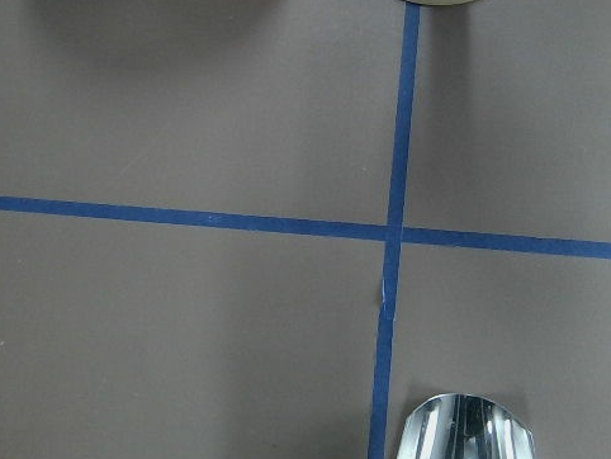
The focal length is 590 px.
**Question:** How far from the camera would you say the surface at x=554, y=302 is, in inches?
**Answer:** about 14.0 in

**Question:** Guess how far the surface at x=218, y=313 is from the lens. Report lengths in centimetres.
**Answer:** about 39.0 cm

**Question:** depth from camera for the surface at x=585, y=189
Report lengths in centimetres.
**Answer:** about 35.9 cm

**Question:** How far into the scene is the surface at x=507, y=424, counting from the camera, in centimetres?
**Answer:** about 34.0 cm

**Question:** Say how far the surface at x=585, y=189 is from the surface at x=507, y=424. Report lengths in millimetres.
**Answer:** about 151 mm

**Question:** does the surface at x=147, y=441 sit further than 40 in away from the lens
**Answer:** no

